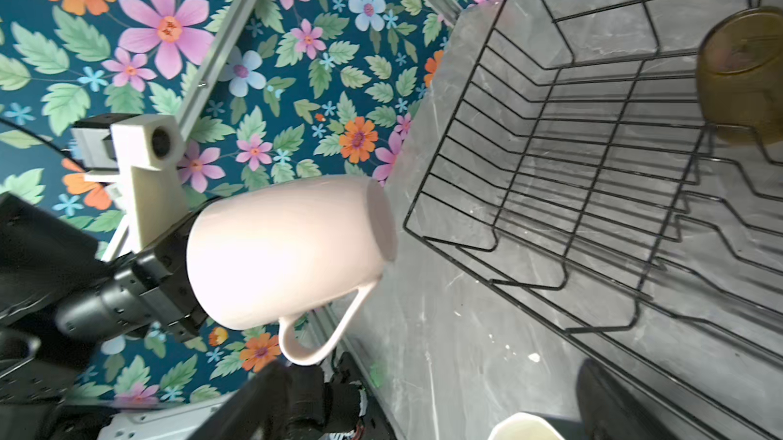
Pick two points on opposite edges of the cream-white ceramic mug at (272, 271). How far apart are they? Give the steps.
True size ≈ 10.2 cm
Endpoints: (234, 329), (337, 176)
Apparent size = √((337 − 234)² + (329 − 176)²) = 184 px
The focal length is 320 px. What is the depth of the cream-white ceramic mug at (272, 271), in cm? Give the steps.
Distance = focal length × true size ÷ apparent size = 320 × 10.2 ÷ 184 = 17.7 cm
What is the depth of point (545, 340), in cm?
35.8
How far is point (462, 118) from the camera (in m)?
0.62
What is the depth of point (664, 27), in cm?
38.5
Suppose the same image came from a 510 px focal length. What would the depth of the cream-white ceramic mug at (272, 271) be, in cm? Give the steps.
Distance = focal length × true size ÷ apparent size = 510 × 10.2 ÷ 184 = 28.3 cm
